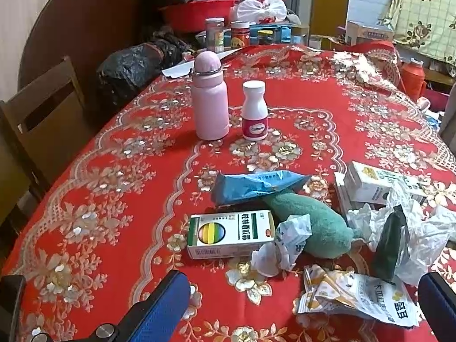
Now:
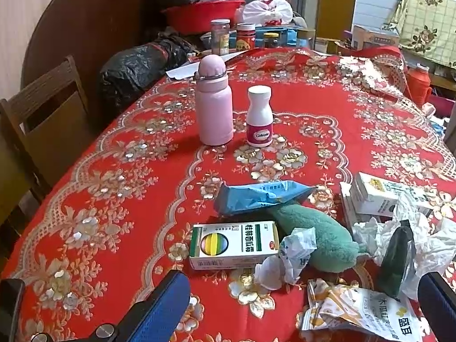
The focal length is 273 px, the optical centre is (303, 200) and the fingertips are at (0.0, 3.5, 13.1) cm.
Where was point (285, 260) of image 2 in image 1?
[281, 246]
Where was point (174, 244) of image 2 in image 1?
[172, 235]
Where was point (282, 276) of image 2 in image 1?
[279, 263]
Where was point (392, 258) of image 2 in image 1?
[386, 243]
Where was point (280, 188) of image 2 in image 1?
[275, 177]
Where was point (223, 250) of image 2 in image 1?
[220, 238]
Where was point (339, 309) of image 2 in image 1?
[334, 292]
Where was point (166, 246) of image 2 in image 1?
[164, 237]
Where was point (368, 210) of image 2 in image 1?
[362, 197]
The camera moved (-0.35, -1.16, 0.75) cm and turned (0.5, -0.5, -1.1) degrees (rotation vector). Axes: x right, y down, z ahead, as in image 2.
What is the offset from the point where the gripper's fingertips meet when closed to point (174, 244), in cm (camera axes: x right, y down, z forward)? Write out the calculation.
In image 1: (172, 235)
Lens distortion: too large to triangulate
Estimated depth: about 32.6 cm
Right of the camera: about -16.9 cm
Down from the camera: about 5.8 cm
Offset = (right, down, depth) - fingertips = (-16.9, 5.8, 32.6) - (0.0, 3.5, 13.1) = (-16.9, 2.3, 19.5) cm
Between the fingers? no
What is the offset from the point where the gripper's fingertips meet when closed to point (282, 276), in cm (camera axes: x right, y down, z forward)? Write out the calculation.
In image 1: (279, 263)
Lens distortion: too large to triangulate
Estimated depth: about 29.3 cm
Right of the camera: about -2.3 cm
Down from the camera: about 8.4 cm
Offset = (right, down, depth) - fingertips = (-2.3, 8.4, 29.3) - (0.0, 3.5, 13.1) = (-2.3, 4.9, 16.2) cm
Between the fingers? no
